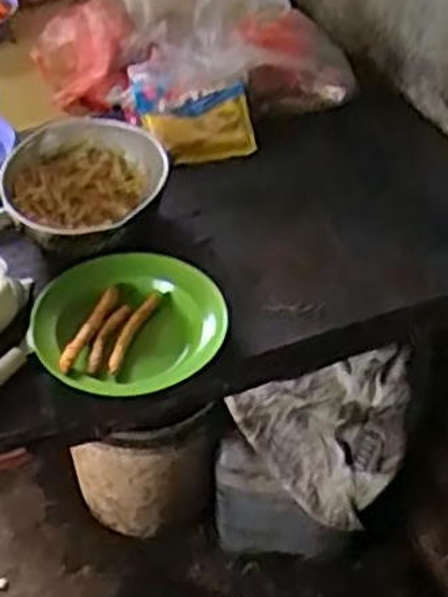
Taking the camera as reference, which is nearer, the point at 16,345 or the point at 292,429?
the point at 16,345

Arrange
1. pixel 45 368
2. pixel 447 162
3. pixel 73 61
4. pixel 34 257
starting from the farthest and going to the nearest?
pixel 73 61, pixel 447 162, pixel 34 257, pixel 45 368

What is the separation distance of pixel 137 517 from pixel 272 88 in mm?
801

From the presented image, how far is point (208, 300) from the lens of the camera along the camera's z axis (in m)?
0.973

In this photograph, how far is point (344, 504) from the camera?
4.499 feet

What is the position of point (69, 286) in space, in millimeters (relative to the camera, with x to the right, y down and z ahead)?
(-181, -14, 1024)

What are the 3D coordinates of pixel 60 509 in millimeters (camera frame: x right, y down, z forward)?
(-323, 418, 1677)

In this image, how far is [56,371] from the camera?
36.83 inches

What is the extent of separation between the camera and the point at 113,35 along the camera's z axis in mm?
1400

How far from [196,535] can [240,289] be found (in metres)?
0.735

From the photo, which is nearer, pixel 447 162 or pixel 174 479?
pixel 447 162

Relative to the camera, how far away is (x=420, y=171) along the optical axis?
129.0cm

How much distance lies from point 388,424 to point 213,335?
474 mm

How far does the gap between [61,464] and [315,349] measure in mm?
836

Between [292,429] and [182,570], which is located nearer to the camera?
[292,429]

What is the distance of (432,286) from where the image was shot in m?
1.035

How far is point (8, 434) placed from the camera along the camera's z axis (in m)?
0.894

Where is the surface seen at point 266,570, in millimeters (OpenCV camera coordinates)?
(84, 517, 1631)

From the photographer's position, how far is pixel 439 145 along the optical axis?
4.273 ft

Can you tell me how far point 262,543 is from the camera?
1.559m

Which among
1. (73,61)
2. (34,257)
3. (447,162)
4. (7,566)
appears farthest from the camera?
(7,566)

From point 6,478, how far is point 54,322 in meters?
0.828

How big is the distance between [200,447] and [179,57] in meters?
0.645
